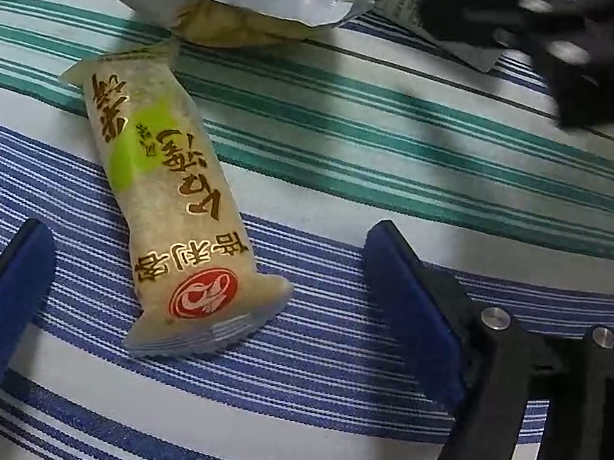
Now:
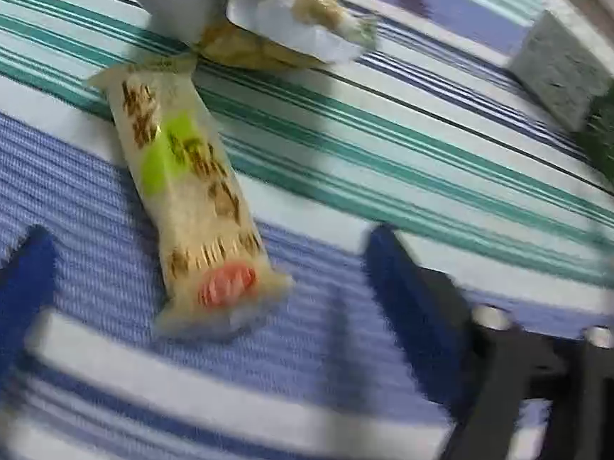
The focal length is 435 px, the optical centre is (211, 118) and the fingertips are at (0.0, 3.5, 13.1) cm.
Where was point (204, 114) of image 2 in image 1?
[185, 101]
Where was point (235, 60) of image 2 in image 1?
[220, 40]
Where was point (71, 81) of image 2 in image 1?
[51, 80]
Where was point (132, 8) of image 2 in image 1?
[113, 0]
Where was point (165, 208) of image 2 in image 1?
[132, 207]
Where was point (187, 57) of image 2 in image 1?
[168, 42]
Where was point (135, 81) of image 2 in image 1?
[105, 72]
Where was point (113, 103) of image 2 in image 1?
[87, 98]
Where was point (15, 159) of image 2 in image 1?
out of view
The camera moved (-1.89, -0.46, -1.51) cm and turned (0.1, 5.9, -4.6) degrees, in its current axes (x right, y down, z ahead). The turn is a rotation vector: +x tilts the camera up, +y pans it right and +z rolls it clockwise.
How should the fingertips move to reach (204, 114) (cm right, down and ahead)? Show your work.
Match in image 1: (185, 101)
Lens distortion: small
Without the rotation = (185, 101) rotated by (-0.1, -5.9, 4.6) degrees = (141, 98)
Parallax in x = 141 − 204 = -63 px
Pixels from centre = 141 − 211 = -70 px
Depth = (focal length × move right − pixels from centre × move ahead) / parallax = (435 × (-1.89) − (-70) × (-1.51)) / (-63) = (-822.15 − 105.7) / (-63) = -927.85 / (-63) = 14.7 cm
Right of the camera = (x − centre x) × depth / focal length = (204 − 211) × 14.7 / 435 = -0.2 cm
Down from the camera = (y − centre y) × depth / focal length = (114 − 118) × 14.7 / 435 = -0.1 cm
Offset = (right, down, depth) − fingertips = (-0.2, -0.1, 14.7) − (0.0, 3.5, 13.1) = (-0.2, -3.6, 1.6) cm
Would closing now pinch that exact spot? no
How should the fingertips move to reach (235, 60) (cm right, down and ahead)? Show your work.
Match in image 1: (220, 40)
Lens distortion: small
Without the rotation = (220, 40) rotated by (-0.1, -5.9, 4.6) degrees = (181, 40)
Parallax in x = 181 − 235 = -54 px
Pixels from centre = 181 − 211 = -30 px
Depth = (focal length × move right − pixels from centre × move ahead) / parallax = (435 × (-1.89) − (-30) × (-1.51)) / (-54) = (-822.15 − 45.3) / (-54) = -867.45 / (-54) = 16.1 cm
Right of the camera = (x − centre x) × depth / focal length = (235 − 211) × 16.1 / 435 = 0.9 cm
Down from the camera = (y − centre y) × depth / focal length = (60 − 118) × 16.1 / 435 = -2.1 cm
Offset = (right, down, depth) − fingertips = (0.9, -2.1, 16.1) − (0.0, 3.5, 13.1) = (0.9, -5.6, 3.0) cm
Would closing now pinch that exact spot? no
